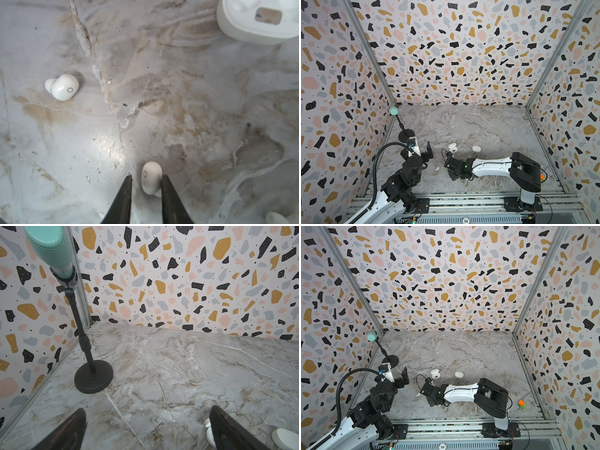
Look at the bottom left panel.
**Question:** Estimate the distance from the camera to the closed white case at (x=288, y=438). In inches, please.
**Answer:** From where the picture was taken, the closed white case at (x=288, y=438) is about 10.8 inches away.

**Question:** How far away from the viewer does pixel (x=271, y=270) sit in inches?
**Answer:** Along the camera's viewing axis, pixel (x=271, y=270) is 20.2 inches out.

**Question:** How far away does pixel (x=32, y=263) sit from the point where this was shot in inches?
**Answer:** The camera sees pixel (x=32, y=263) at a depth of 14.7 inches.

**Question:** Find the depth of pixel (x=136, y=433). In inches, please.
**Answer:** From where the picture was taken, pixel (x=136, y=433) is about 11.1 inches away.

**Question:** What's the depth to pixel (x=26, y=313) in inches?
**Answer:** The distance between the lens and pixel (x=26, y=313) is 14.4 inches.

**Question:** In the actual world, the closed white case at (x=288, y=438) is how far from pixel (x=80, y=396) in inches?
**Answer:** From the closed white case at (x=288, y=438) to pixel (x=80, y=396) it is 20.2 inches.

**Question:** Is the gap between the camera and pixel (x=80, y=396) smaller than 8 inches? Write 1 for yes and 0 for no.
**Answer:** 0

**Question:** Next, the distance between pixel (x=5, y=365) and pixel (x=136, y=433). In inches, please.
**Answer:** The distance separating pixel (x=5, y=365) and pixel (x=136, y=433) is roughly 14.8 inches.

